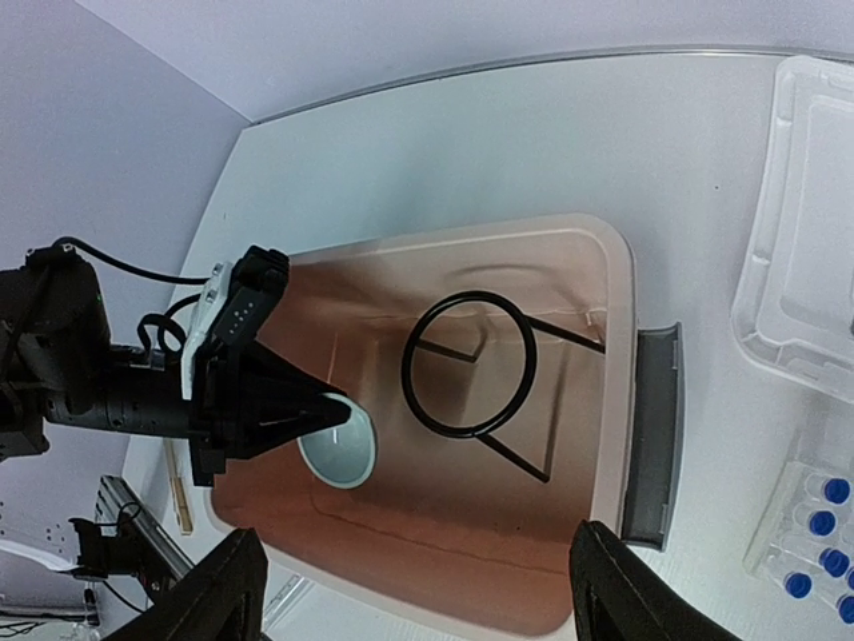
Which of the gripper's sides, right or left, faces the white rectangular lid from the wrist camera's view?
Right
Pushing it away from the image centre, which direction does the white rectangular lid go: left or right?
Right
